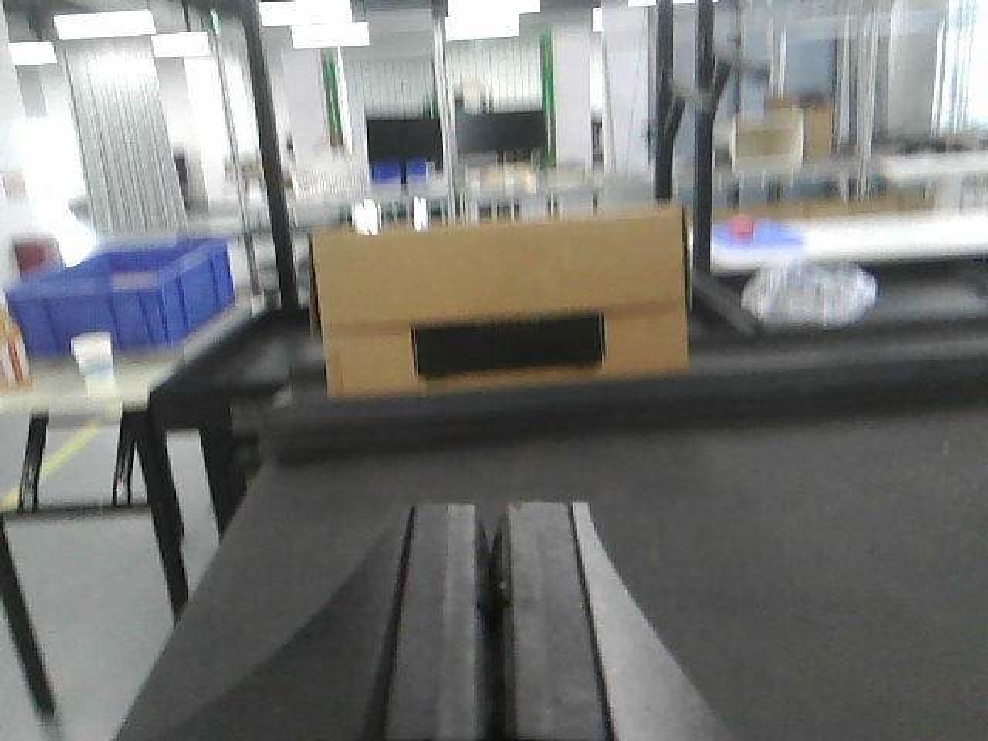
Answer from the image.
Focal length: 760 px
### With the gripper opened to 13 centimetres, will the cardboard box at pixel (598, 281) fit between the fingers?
Nope

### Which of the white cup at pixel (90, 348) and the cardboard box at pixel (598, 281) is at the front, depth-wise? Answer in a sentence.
In the depth comparison of the white cup at pixel (90, 348) and the cardboard box at pixel (598, 281), the closer one is the cardboard box.

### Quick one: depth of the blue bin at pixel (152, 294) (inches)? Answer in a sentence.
Relative to the camera, the blue bin at pixel (152, 294) sits at a depth of 56.4 inches.

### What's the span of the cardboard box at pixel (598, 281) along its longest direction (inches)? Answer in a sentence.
The true length of the cardboard box at pixel (598, 281), not its pixel size, is 17.6 inches.

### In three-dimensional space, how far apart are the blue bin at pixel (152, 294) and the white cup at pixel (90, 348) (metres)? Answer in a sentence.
The direct distance between the blue bin at pixel (152, 294) and the white cup at pixel (90, 348) works out to 0.145 metres.

